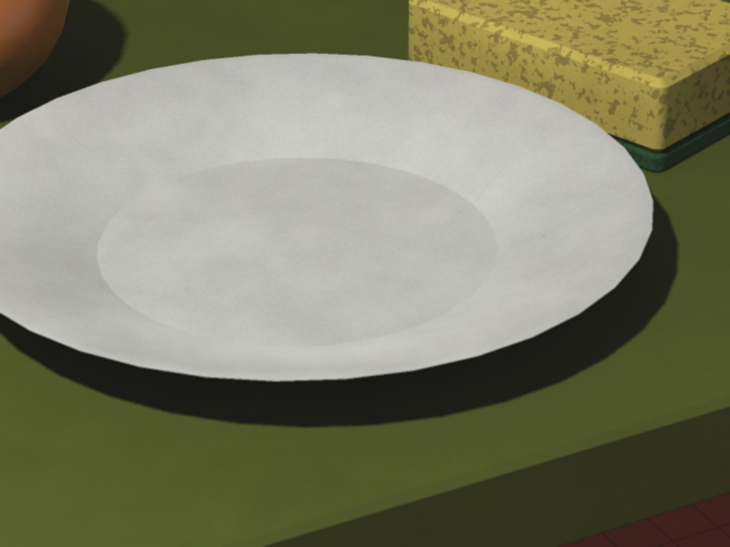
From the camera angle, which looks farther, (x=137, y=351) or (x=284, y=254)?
(x=284, y=254)

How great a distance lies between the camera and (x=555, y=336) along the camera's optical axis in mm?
669

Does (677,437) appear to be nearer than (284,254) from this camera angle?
Yes

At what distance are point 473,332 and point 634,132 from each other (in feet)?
0.43

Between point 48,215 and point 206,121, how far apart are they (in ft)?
0.23

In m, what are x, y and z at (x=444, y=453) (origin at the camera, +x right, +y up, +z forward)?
(0.019, -0.043, 0.620)

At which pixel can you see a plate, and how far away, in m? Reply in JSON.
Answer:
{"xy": [309, 216], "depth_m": 0.720}

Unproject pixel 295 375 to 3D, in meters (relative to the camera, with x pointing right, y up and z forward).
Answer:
(-0.017, -0.024, 0.616)

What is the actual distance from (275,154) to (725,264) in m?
0.14

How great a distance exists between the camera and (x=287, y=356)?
2.095 feet

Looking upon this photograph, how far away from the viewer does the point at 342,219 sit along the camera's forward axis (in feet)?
2.36

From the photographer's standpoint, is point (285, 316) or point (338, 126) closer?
point (285, 316)

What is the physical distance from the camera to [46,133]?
739 mm

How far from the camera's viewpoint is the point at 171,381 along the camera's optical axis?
650 millimetres

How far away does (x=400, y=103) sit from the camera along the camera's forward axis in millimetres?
763

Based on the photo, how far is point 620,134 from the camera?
2.475ft

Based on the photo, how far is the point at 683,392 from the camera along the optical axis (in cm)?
64.4

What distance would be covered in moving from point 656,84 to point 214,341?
0.536 ft
